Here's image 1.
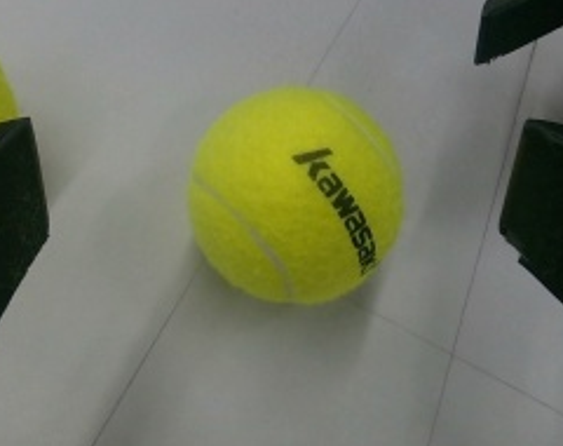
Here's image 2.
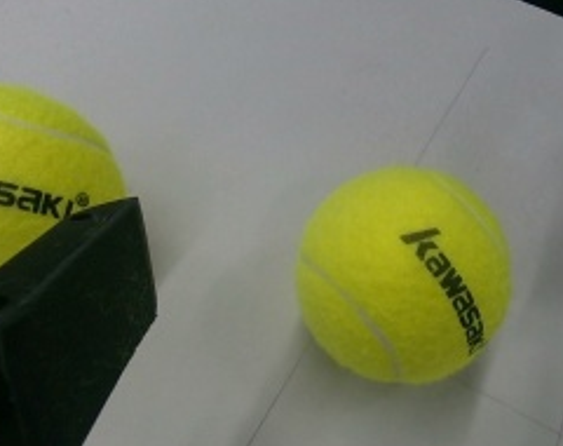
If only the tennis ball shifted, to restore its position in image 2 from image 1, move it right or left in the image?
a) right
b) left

a)

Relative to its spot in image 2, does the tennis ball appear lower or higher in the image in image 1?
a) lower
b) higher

b)

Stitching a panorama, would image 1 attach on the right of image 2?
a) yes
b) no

a)

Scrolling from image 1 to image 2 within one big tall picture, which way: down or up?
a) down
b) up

b)

